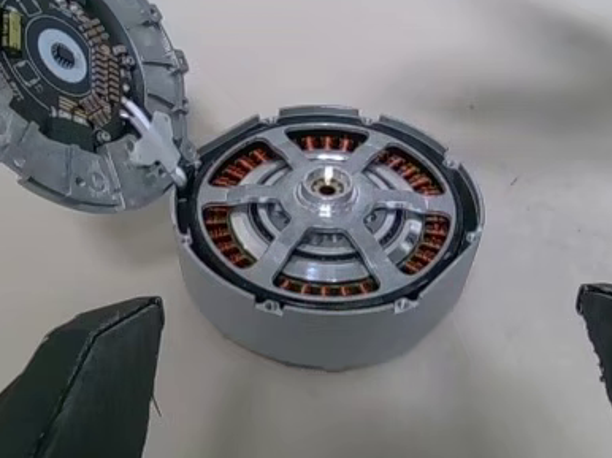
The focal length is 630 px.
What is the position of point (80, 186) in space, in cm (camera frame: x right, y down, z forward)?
(-5.4, -1.0, 15.1)

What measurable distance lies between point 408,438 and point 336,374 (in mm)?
25

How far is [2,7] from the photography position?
14.9 cm

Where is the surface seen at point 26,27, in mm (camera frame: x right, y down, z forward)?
(-70, -50, 155)

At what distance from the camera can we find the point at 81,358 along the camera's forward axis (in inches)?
2.90

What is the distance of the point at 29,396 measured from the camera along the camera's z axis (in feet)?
0.22

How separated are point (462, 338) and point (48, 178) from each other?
0.12 meters

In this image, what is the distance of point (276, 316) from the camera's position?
0.507 feet

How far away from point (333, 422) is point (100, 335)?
0.09 metres

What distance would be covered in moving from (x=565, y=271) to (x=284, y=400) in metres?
0.10

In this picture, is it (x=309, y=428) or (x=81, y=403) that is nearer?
(x=81, y=403)

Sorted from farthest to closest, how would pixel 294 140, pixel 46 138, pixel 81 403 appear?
pixel 294 140
pixel 46 138
pixel 81 403

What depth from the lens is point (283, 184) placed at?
7.36 inches

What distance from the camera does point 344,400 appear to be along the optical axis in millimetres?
161

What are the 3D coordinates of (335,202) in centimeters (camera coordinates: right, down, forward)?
(0.8, -0.8, 18.1)

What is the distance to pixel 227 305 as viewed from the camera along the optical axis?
16.1 centimetres

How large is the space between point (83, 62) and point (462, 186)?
113 mm

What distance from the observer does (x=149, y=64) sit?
0.19 metres

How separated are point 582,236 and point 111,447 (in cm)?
17.3

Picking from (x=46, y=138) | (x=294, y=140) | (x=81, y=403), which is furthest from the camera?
(x=294, y=140)

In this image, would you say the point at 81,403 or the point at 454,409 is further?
the point at 454,409

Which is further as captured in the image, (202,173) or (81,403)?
(202,173)

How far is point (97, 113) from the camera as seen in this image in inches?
6.61
